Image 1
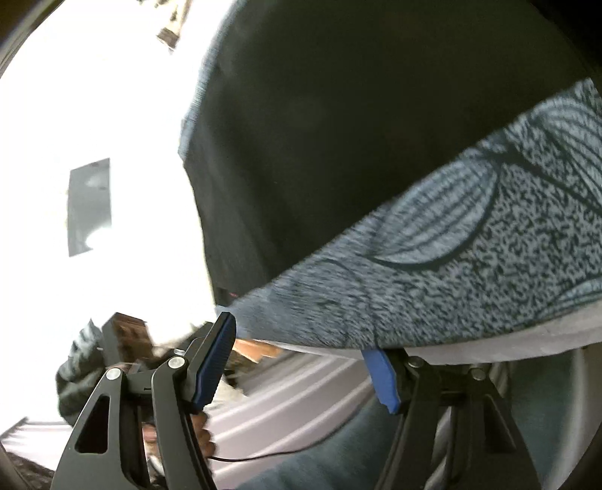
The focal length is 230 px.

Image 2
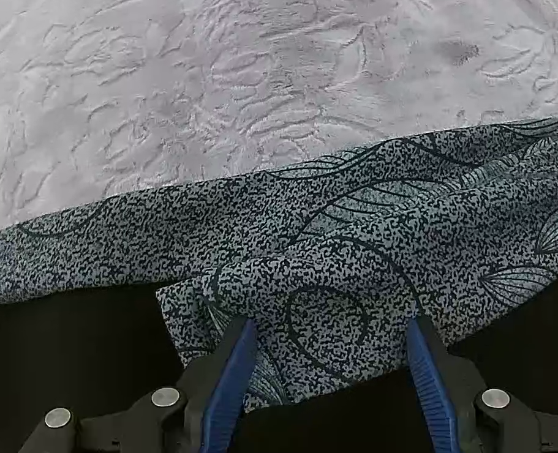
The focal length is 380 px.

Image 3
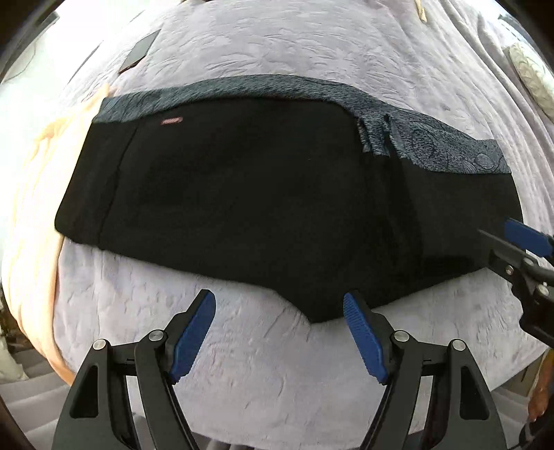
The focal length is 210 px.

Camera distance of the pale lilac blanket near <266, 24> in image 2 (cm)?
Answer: 17.0 cm
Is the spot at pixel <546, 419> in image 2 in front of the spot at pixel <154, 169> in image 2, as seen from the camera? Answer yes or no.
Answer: yes
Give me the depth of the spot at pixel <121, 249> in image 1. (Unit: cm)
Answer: 109.3 cm
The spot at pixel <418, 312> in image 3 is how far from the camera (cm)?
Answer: 16.4 cm
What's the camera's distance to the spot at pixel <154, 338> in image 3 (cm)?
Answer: 7.0 cm
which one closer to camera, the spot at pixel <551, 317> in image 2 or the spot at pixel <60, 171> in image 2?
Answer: the spot at pixel <551, 317> in image 2
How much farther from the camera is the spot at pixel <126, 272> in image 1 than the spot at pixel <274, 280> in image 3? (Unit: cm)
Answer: 91.6 cm
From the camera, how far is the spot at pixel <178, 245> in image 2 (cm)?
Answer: 13.6 cm
